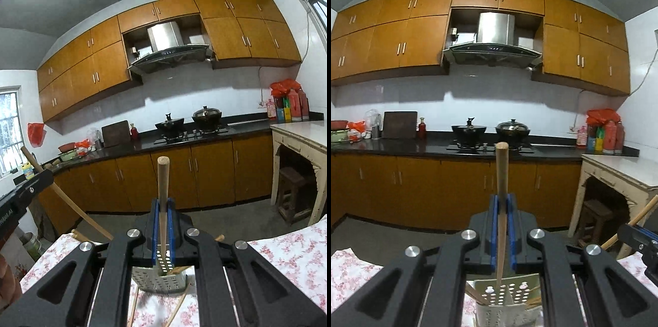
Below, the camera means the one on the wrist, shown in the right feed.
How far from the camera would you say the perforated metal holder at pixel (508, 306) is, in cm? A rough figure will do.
~23cm
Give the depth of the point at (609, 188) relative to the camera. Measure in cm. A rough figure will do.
~149cm
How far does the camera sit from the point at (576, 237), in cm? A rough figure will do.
~145cm
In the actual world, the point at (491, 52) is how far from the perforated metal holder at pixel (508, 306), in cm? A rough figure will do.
~158cm
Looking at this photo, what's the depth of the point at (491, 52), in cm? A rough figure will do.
~131cm
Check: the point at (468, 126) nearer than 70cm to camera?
No
